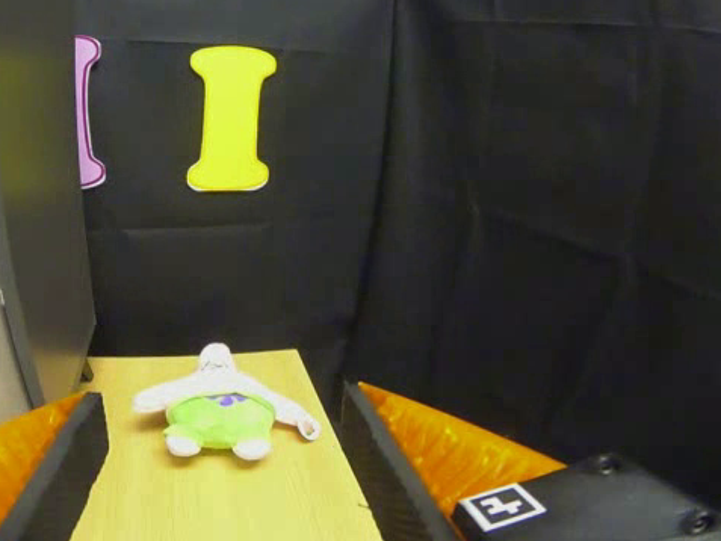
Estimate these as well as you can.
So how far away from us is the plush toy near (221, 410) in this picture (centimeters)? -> That's 56.5 cm.
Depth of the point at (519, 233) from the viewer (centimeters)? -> Close to 77.8 cm.
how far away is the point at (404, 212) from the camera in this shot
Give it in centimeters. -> About 95.4 cm.
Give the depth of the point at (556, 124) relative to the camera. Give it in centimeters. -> That's 68.1 cm.
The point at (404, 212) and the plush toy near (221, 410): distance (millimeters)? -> I get 566 mm.
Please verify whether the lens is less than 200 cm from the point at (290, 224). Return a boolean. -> true
